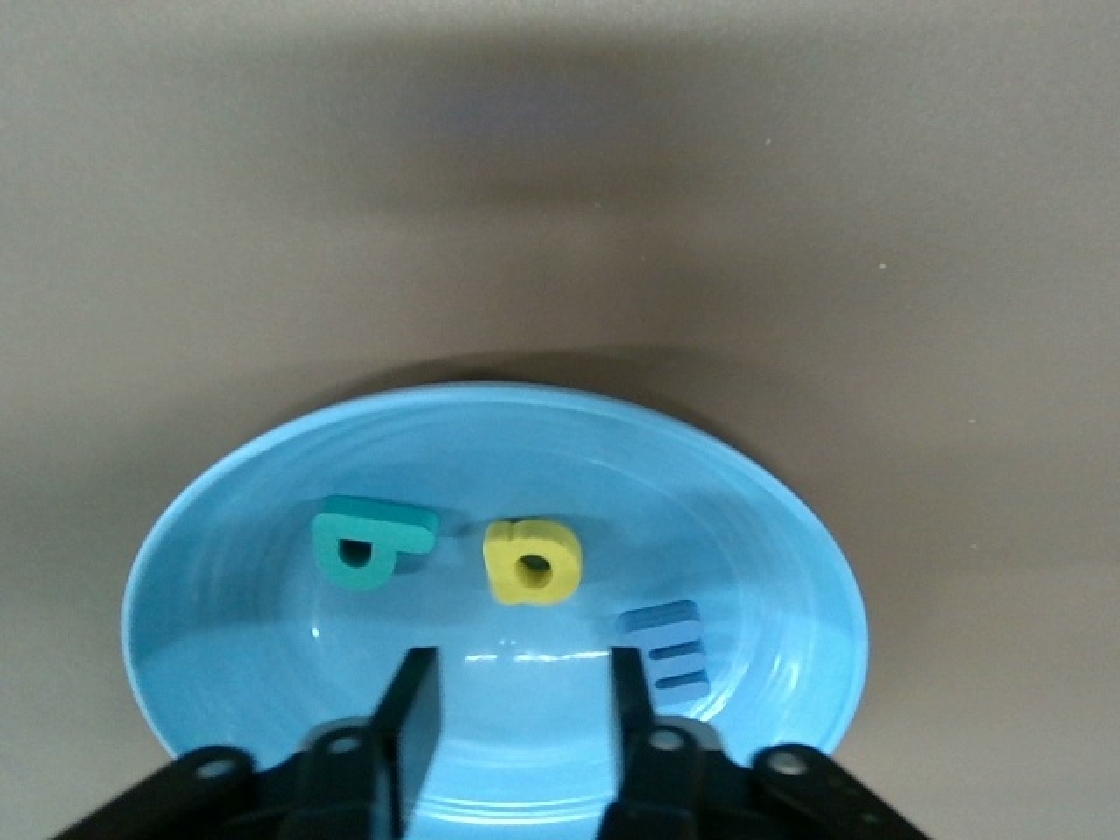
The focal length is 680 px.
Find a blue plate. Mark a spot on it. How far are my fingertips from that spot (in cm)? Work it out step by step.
Where the fingertips would meet: pixel (522, 684), depth: about 16.4 cm
Blue plate: pixel (251, 651), depth: about 19.2 cm
Ahead = object depth - fingertip depth = 19.2 - 16.4 = 2.8 cm
Right of the fingertips: about -7.9 cm
Down from the fingertips: about 0.2 cm
Distance = sqrt(ahead^2 + right^2 + down^2) = sqrt(2.8^2 + (-7.9)^2 + 0.2^2) = 8.4 cm
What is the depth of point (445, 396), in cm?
13.4
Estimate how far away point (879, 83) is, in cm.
13.1
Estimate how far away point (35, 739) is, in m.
0.230
